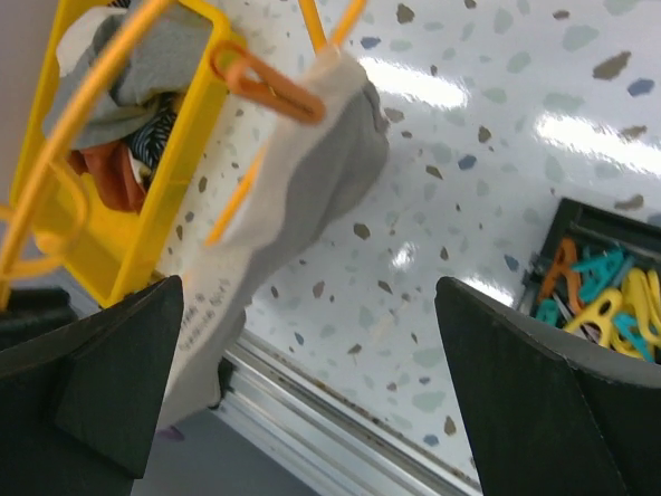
Slicing the image top to bottom at a point between the orange clip seen at [277, 93] and the teal clip seen at [624, 323], would the teal clip seen at [624, 323] be in the right or left half?
Right
If someone said the teal clip seen at [624, 323] is to the right of the orange clip seen at [277, 93] in this photo, would they be wrong?
No
With fake shallow focus locked on the nearest part of the scene, which of the teal clip seen at [624, 323] or the orange clip seen at [277, 93] would look crisper?
The orange clip
